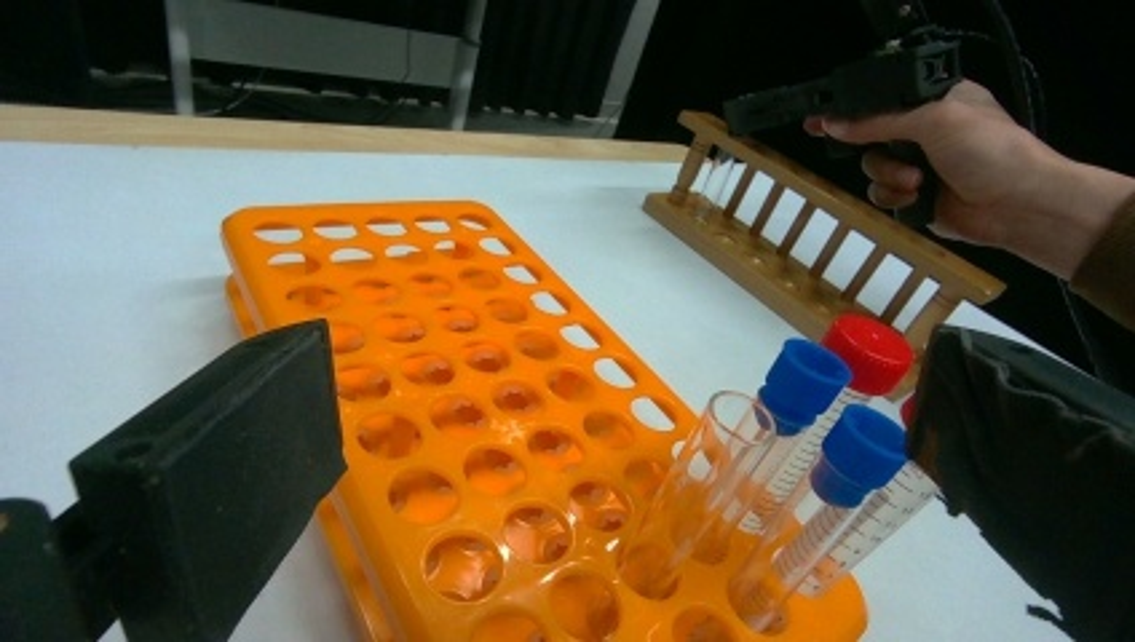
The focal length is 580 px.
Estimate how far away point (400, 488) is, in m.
0.157
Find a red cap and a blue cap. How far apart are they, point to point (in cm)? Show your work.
Red cap: at (868, 343), depth: about 14.1 cm
Blue cap: at (809, 373), depth: about 12.7 cm
Offset across the image: about 2.1 cm
Depth offset = 14.1 - 12.7 = 1.4 cm
Distance = sqrt(offset across the image^2 + depth offset^2) = sqrt(2.1^2 + 1.4^2) = 2.5 cm
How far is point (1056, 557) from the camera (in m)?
0.063
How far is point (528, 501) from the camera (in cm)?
16.2
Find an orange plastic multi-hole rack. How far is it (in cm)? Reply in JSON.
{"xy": [515, 421], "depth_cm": 18.5}
